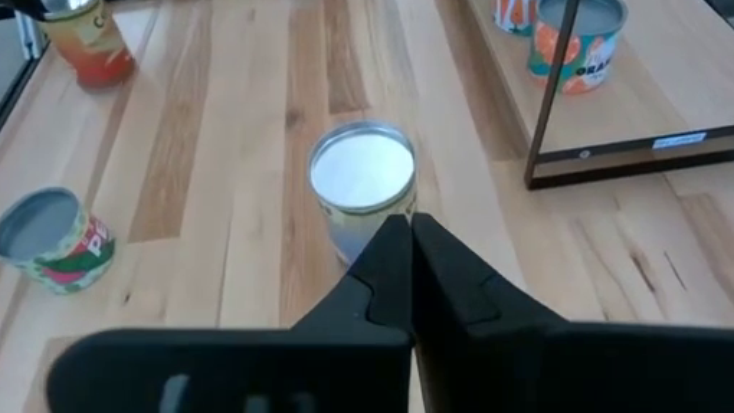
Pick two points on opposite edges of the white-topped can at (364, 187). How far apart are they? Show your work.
Real size ≈ 6.2 cm
Edges: (320, 205), (416, 168)
Size in the image = sqrt((416 - 320)^2 + (205 - 168)^2) = 103 px
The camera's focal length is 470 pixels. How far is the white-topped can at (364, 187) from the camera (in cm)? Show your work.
Distance = focal length * real size / size in the image = 470 * 6.2 / 103 = 28.3 cm
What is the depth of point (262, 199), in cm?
40.1
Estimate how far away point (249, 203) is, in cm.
40.1
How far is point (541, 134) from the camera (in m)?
0.321
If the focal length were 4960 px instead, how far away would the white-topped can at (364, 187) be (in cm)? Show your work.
Distance = focal length * real size / size in the image = 4960 * 6.2 / 103 = 298.6 cm
